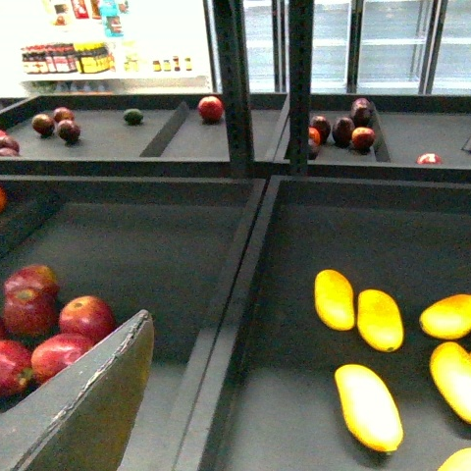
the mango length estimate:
4.1 inches
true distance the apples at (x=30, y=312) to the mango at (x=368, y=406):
20.2 inches
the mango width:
2.6 inches
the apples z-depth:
23.4 inches
